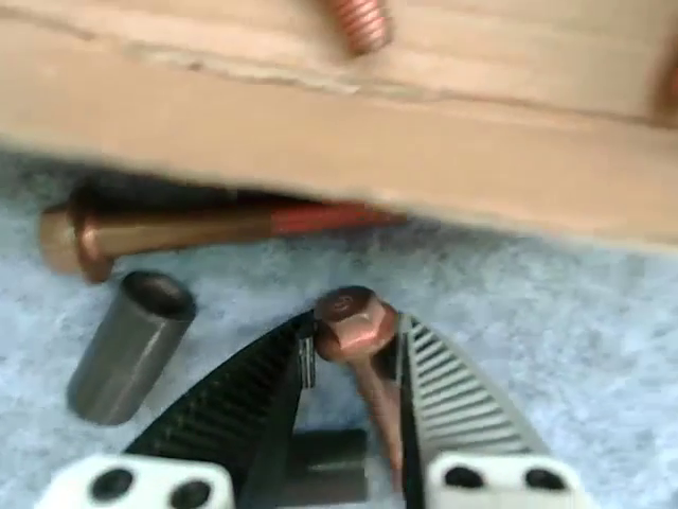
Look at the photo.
Edge to edge, how wide is the dark sleeve at (132, 344)?
approximately 1.8 cm

Estimate the actual length of the dark sleeve at (132, 344).
approximately 4.1 cm

How much distance separates the camera from the copper bolt at (360, 351)?
approximately 10.7 cm

